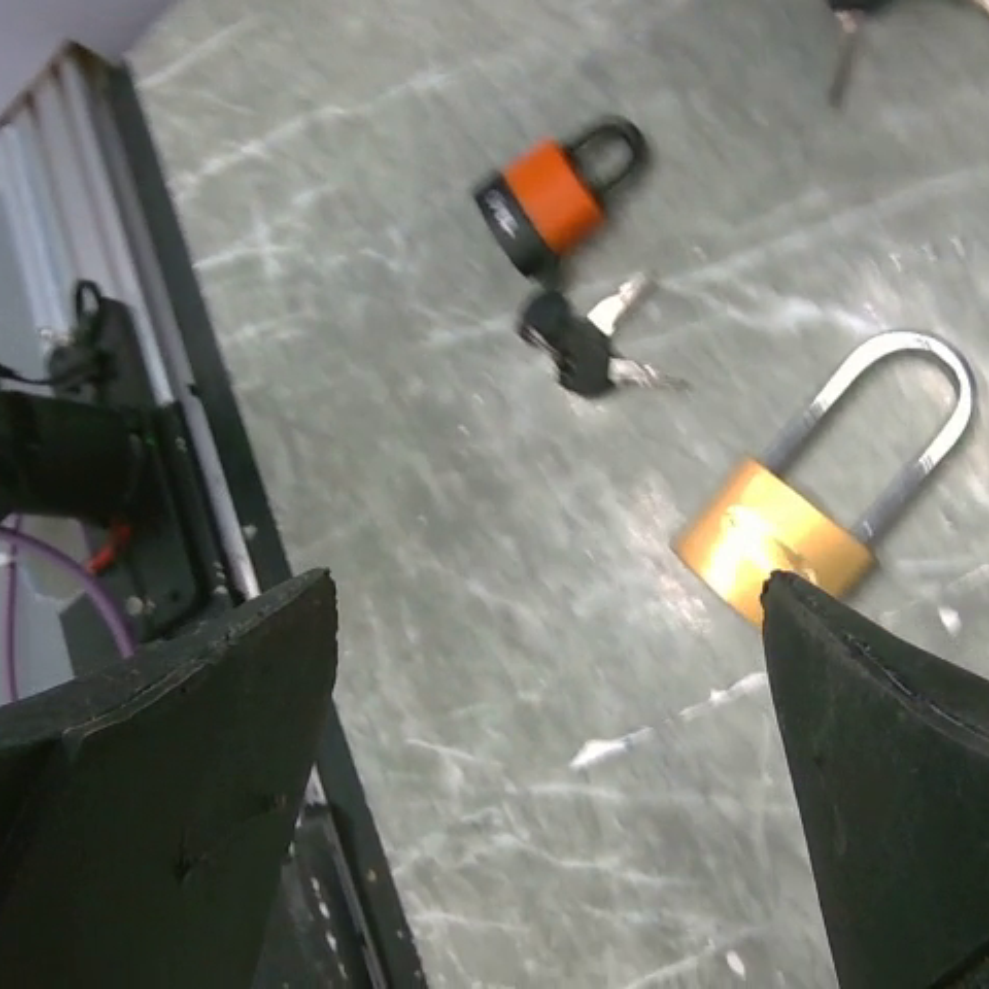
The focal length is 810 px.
| physical length of the padlock seen at (757,530) | 11 centimeters |
| the padlock seen at (757,530) width | 5 centimeters |
| measured depth of the padlock seen at (757,530) | 28 centimeters |
